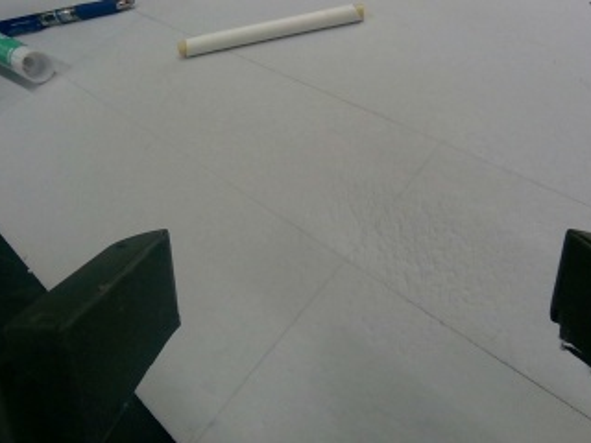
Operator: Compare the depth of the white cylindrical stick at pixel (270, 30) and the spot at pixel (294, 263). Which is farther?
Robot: white cylindrical stick at pixel (270, 30)
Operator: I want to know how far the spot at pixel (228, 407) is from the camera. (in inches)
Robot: 7
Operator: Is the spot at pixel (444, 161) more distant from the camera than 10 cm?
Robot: yes
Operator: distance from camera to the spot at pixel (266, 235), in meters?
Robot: 0.22
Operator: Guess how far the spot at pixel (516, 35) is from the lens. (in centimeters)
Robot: 26
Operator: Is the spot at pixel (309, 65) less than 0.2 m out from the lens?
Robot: no
